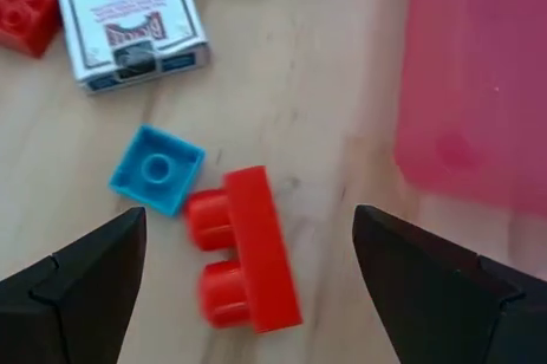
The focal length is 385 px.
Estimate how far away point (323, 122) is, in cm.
20.2
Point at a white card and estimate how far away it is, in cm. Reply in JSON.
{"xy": [126, 10], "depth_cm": 19.5}
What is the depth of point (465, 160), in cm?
15.5
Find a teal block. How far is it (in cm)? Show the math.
Location: (156, 167)
Endpoints: (124, 154), (193, 186)
Apparent span = √((193 − 124)² + (186 − 154)²) = 76 px
Actual span ≈ 3.4 cm
Distance = focal length × actual span ÷ apparent span = 385 × 3.4 ÷ 76 = 17.2 cm
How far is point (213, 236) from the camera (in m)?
0.159
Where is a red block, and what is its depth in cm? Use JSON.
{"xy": [243, 252], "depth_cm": 15.0}
